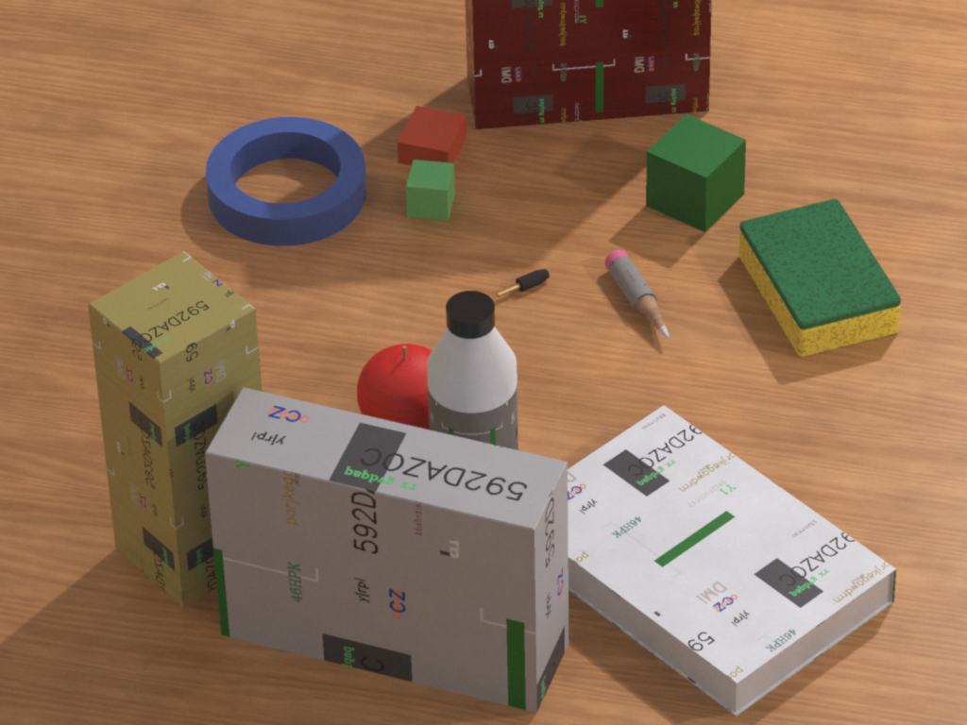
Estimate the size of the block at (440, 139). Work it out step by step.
True size ≈ 4.3 cm
Opposite edges: (402, 133), (462, 144)
Apparent size = √((462 - 402)² + (144 - 133)²) = 61 px
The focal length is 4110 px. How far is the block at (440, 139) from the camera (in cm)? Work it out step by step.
Distance = focal length × true size / apparent size = 4110 × 4.3 / 61 = 289.7 cm
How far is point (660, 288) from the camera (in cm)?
275.3
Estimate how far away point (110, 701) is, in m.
2.486
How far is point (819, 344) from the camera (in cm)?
269.5
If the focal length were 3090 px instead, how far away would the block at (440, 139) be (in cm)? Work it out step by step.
Distance = focal length × true size / apparent size = 3090 × 4.3 / 61 = 217.8 cm
